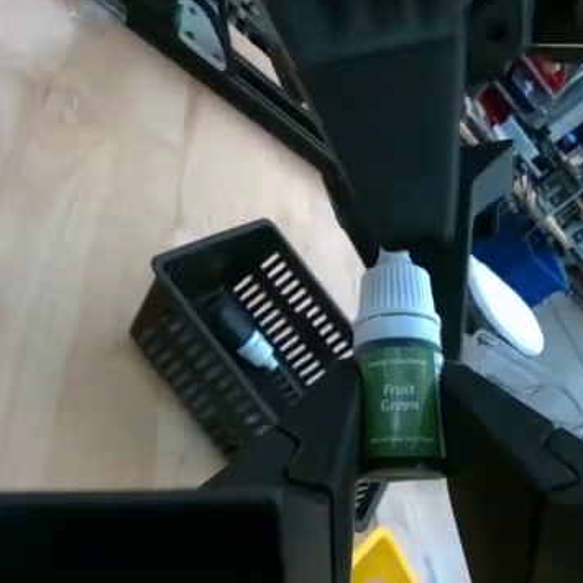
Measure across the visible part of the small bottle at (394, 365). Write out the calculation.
Actual span ≈ 1.5 cm
Endpoints: (358, 366), (441, 364)
Apparent span = sqrt((441 - 358)^2 + (366 - 364)^2) = 83 px
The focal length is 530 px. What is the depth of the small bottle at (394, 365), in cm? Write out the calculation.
Depth = focal length * actual span / apparent span = 530 * 1.5 / 83 = 9.6 cm
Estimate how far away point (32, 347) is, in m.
0.226
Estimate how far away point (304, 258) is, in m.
0.448
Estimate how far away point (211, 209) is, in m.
0.384
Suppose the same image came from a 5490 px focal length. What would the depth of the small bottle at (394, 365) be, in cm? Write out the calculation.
Depth = focal length * actual span / apparent span = 5490 * 1.5 / 83 = 99.2 cm
